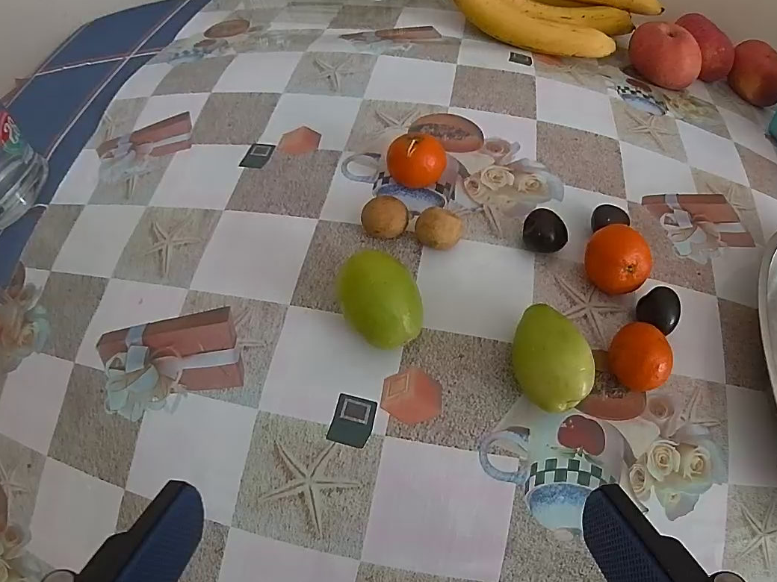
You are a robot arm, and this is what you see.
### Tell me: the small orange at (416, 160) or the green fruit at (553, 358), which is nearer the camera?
green fruit

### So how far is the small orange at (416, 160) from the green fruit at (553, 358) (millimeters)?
141

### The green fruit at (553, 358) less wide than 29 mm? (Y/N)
N

